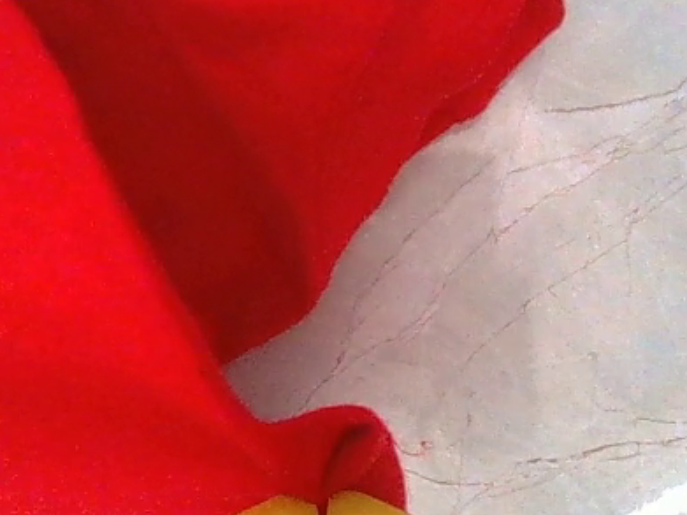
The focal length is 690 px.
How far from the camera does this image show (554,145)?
0.551ft

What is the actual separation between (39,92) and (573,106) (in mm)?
130

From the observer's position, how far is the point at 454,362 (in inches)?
6.90

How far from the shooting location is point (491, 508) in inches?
6.97

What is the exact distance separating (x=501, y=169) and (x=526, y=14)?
0.118ft

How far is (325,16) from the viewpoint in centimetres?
16.0

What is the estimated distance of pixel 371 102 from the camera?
163 millimetres

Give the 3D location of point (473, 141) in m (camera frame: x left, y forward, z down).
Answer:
(-0.032, 0.170, -0.028)

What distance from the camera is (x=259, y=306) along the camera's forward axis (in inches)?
7.00

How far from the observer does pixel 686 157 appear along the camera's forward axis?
16.5 centimetres

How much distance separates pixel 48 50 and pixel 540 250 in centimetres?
13.6

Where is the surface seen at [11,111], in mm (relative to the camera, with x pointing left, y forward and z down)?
(82, 168, -36)

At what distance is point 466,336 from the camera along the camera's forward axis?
174 mm

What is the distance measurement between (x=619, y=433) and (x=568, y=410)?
0.044 ft

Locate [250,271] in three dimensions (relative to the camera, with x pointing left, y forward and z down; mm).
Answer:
(24, 177, 4)

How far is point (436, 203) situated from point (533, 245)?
2.6cm

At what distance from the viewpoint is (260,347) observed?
0.594 ft

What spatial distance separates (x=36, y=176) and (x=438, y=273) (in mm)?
103
